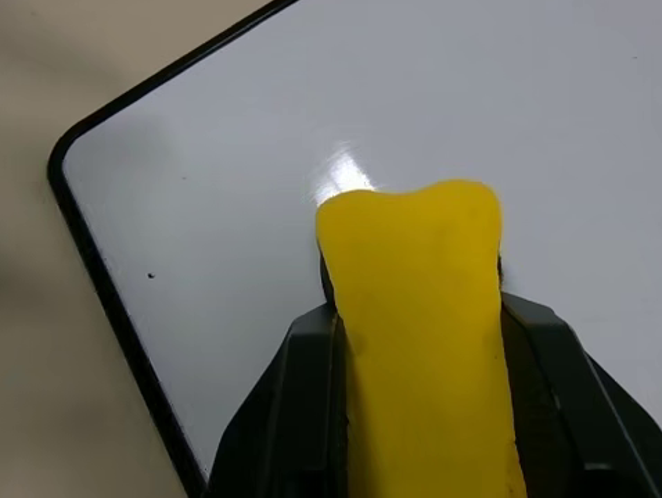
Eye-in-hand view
The eraser seen at (420, 396) has a depth from the camera of 8.6 cm.
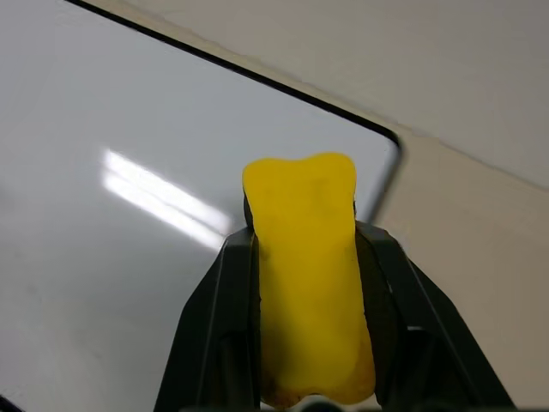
The eraser seen at (304, 275) has a depth from the camera of 8.7 cm.
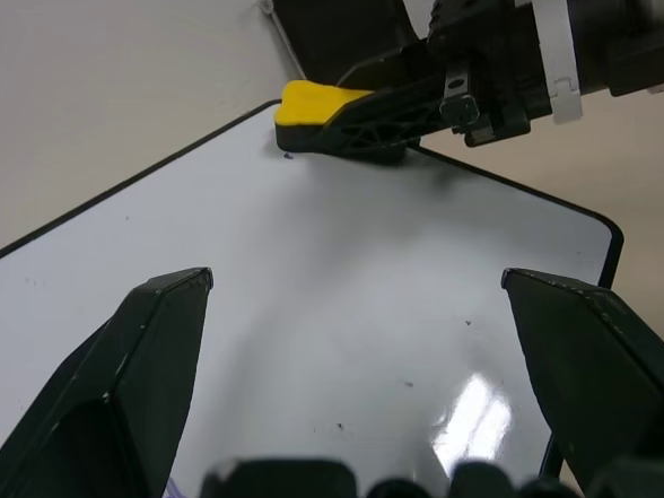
The spot at (123, 312) has a depth from the camera of 7.1 cm.
